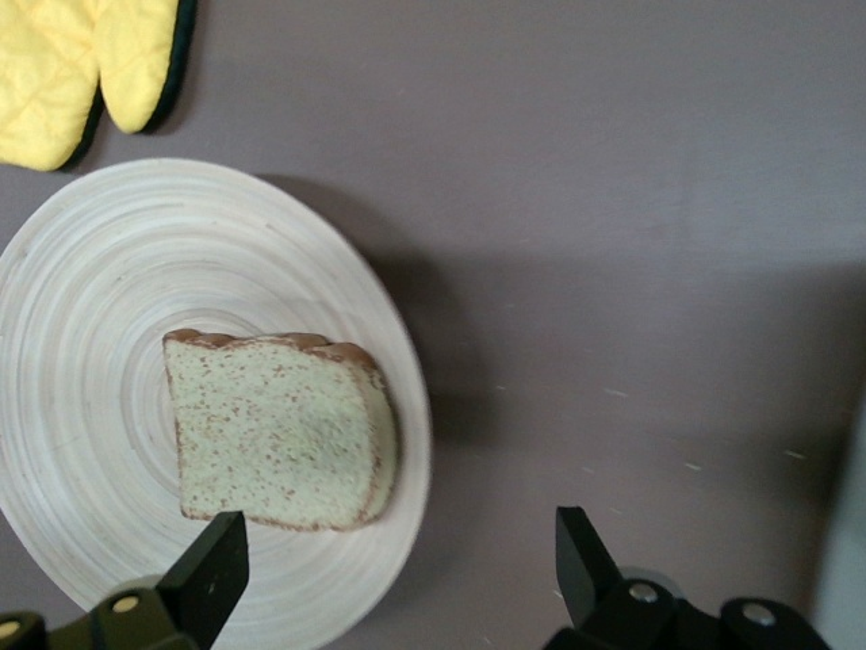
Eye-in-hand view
Input: How far left or right of the fingertips is the plate near x=145, y=249?
Output: Roughly 16.0 cm to the left.
Input: If the gripper moves 7 cm in the direction it points, is it still short of the plate near x=145, y=249, or not? Write 1 for yes and 0 for no.
Output: 1
